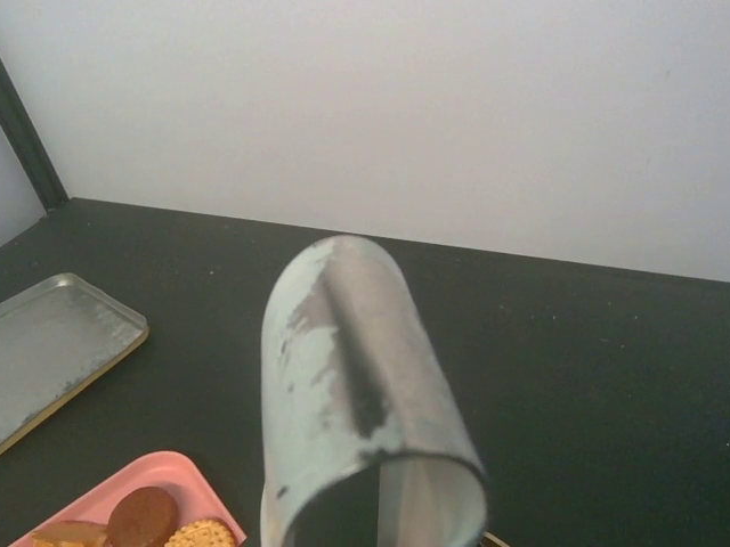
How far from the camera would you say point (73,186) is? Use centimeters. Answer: around 74.0 cm
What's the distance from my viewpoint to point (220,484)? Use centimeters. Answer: around 35.2 cm
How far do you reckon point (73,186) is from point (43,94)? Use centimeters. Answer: around 14.6 cm
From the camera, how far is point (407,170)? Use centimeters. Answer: around 55.0 cm
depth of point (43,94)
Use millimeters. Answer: around 645 mm
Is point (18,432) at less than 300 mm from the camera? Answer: nope
